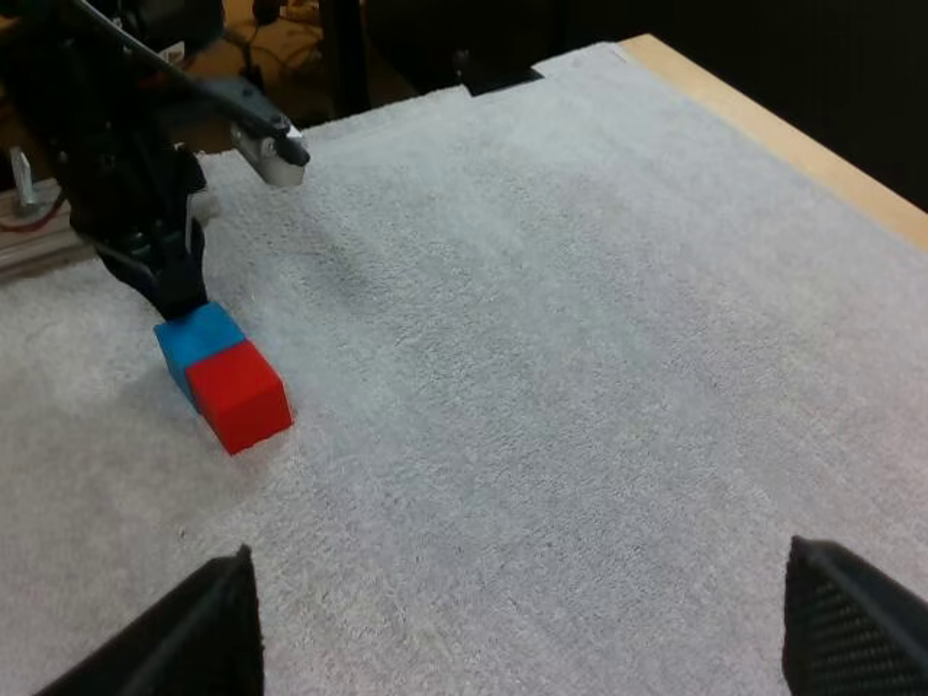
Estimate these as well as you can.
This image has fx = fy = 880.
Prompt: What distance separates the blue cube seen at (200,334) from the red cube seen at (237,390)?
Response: Roughly 5.0 cm in a straight line.

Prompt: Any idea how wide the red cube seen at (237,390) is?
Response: It measures about 4.3 cm.

